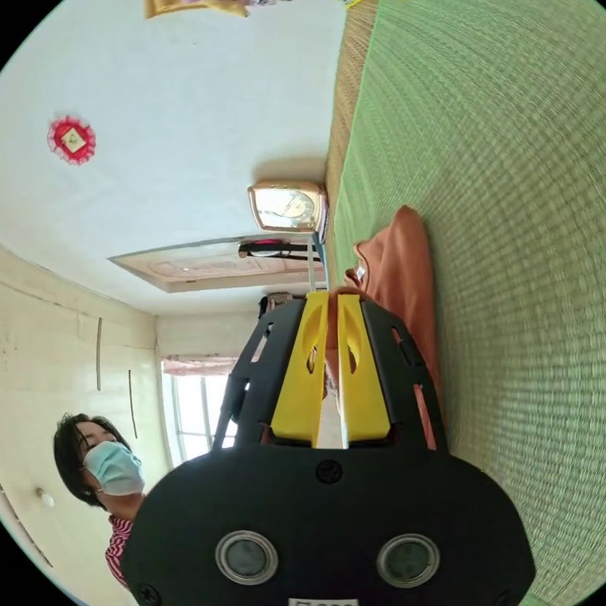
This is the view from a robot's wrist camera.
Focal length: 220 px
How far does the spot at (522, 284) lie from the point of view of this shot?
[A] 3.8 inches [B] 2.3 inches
A
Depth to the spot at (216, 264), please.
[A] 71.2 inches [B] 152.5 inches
A
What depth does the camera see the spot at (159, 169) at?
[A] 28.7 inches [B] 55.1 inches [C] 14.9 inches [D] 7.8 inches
A
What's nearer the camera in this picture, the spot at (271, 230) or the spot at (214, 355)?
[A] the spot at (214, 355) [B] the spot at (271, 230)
B
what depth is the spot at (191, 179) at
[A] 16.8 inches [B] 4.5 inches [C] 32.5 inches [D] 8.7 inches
C
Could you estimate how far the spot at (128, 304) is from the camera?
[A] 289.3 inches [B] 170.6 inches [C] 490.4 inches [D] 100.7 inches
D
